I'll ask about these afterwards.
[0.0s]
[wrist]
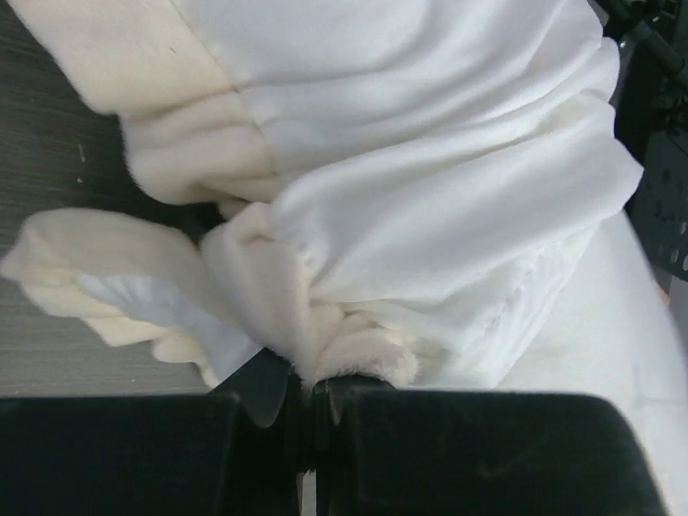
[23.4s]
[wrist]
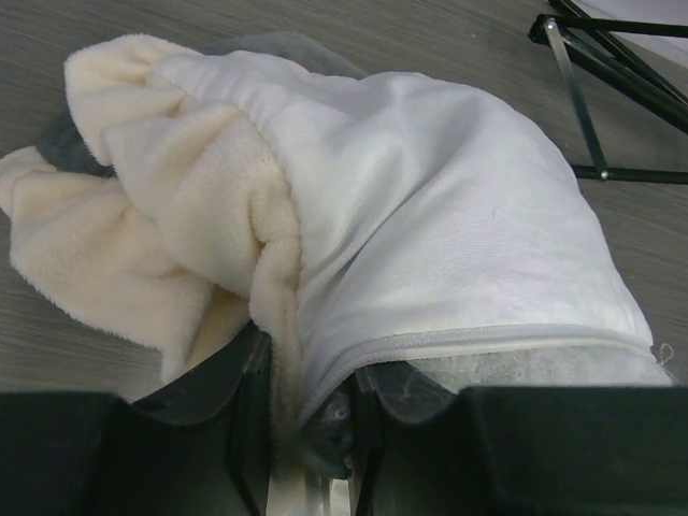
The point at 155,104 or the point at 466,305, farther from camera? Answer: The point at 155,104 is the farther one.
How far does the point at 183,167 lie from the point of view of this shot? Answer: Roughly 143 mm.
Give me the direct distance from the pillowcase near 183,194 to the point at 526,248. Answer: That's roughly 98 mm.
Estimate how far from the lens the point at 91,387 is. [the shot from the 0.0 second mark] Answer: Roughly 313 mm.
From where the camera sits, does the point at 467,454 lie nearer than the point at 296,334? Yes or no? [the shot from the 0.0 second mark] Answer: Yes
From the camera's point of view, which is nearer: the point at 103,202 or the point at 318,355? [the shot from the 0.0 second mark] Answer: The nearer one is the point at 318,355.
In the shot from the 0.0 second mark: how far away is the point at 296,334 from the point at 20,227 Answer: 258 mm
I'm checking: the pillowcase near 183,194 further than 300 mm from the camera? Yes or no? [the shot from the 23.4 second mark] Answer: No
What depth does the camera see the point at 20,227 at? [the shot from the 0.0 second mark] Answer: About 279 mm.
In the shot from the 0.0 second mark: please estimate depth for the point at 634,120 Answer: Estimated at 607 mm.
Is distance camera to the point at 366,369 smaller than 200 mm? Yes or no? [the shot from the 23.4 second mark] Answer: Yes
